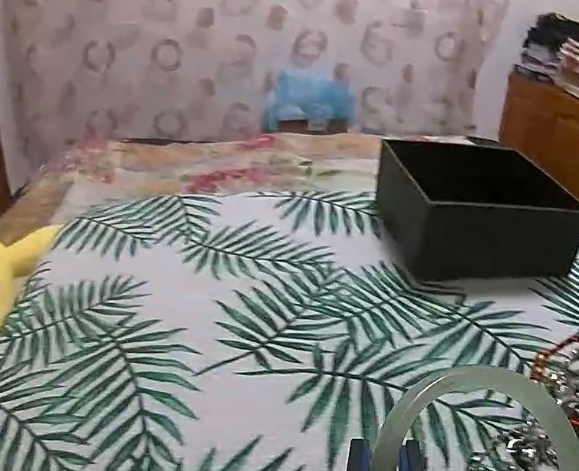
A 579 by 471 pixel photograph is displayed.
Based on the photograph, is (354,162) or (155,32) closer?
(354,162)

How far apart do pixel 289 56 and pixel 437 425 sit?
206.3 centimetres

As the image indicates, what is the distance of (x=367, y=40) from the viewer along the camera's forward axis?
2028mm

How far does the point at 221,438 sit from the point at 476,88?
7.571 ft

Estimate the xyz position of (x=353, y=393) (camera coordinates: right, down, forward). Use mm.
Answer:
(30, 76, 216)

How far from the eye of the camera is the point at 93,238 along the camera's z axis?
1.175ft

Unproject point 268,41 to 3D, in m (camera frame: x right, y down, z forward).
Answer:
(-0.125, -0.876, 2.002)

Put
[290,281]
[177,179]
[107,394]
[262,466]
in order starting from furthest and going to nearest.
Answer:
[177,179] → [290,281] → [107,394] → [262,466]

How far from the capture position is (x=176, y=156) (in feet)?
4.582

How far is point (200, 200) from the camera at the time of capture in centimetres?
40.3

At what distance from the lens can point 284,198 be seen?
40.6 centimetres

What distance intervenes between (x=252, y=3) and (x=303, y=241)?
1891 millimetres

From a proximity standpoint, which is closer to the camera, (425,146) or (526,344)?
(526,344)

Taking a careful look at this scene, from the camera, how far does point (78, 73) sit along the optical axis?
76.20 inches

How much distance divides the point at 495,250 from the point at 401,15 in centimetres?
199.6

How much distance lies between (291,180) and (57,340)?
3.306 ft

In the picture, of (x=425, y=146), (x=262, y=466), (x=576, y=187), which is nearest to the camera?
(x=262, y=466)

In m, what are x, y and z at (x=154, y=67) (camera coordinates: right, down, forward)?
(-0.623, -0.768, 1.979)

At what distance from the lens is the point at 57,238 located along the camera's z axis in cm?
35.4

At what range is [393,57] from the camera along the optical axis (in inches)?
81.11

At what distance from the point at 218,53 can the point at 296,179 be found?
1075 mm

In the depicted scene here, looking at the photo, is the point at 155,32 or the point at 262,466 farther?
the point at 155,32

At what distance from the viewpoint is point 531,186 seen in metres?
0.362
